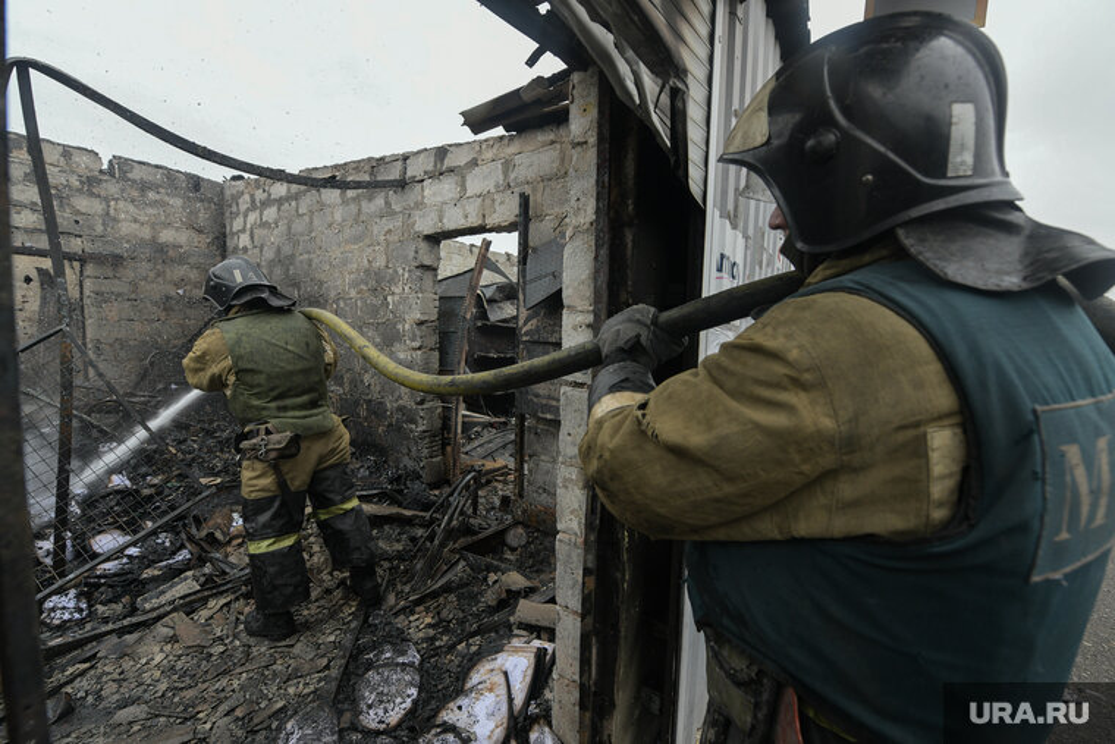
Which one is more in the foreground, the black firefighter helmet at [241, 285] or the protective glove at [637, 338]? The protective glove
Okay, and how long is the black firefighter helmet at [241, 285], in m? 0.341 meters
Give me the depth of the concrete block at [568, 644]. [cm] 137.1 centimeters
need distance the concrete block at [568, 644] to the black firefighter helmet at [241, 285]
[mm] 1686 millimeters
